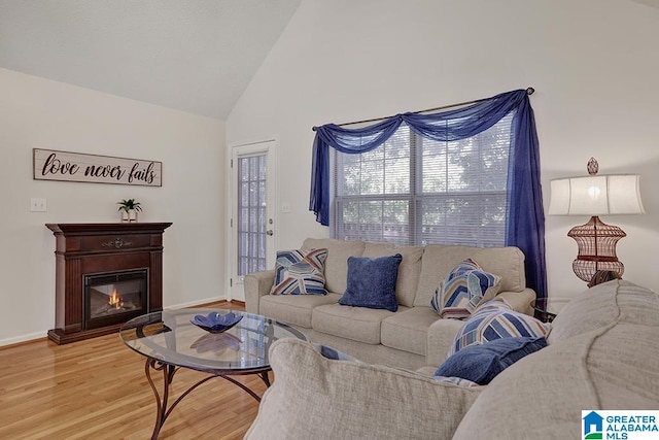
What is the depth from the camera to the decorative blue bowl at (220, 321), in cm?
227.1
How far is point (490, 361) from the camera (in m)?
0.966
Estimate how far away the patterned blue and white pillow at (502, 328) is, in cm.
136.1
